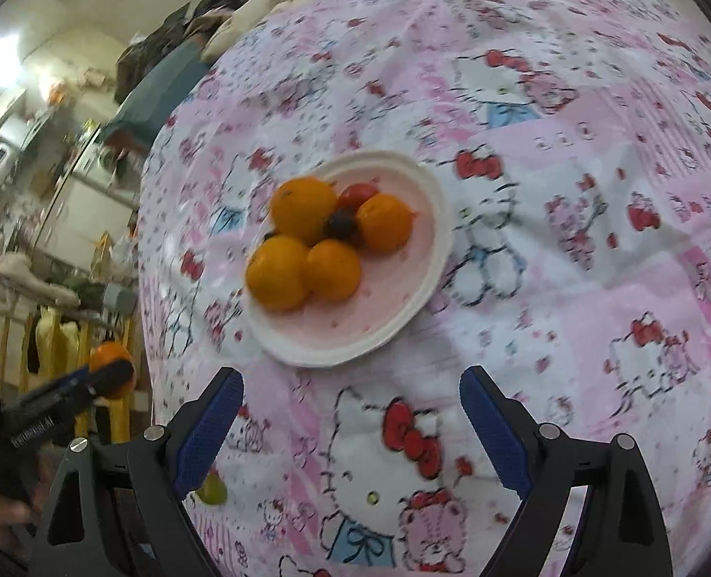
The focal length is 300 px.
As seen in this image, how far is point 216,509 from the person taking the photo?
21.0 centimetres

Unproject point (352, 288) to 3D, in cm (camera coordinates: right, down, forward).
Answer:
(-0.2, 0.0, 22.3)

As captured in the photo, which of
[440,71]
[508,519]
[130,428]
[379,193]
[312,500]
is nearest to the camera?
[508,519]

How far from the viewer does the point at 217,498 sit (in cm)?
20.4

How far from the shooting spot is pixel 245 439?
23.2cm

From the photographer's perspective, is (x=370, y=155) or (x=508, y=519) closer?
(x=508, y=519)

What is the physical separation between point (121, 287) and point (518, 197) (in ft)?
6.758

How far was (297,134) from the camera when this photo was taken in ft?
1.091

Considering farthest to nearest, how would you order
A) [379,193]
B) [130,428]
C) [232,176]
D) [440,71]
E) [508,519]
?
1. [130,428]
2. [232,176]
3. [440,71]
4. [379,193]
5. [508,519]

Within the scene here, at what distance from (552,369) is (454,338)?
0.066 meters

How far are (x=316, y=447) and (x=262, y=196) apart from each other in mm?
265

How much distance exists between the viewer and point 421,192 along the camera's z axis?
223 millimetres

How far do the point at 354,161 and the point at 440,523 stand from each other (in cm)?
29.8

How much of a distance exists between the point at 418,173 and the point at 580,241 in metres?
0.133

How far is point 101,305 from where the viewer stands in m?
1.576

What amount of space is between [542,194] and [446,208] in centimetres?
7.3

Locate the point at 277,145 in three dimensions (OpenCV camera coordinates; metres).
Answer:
(-0.100, -0.182, 0.346)

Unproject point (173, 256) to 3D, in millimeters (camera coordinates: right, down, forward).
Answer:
(-242, -43, 348)

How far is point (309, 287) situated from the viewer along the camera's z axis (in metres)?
0.227

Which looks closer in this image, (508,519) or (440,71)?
(508,519)

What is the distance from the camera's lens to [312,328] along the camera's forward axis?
0.240 m

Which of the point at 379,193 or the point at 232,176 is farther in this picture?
the point at 232,176

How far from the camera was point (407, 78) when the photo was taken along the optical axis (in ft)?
0.944
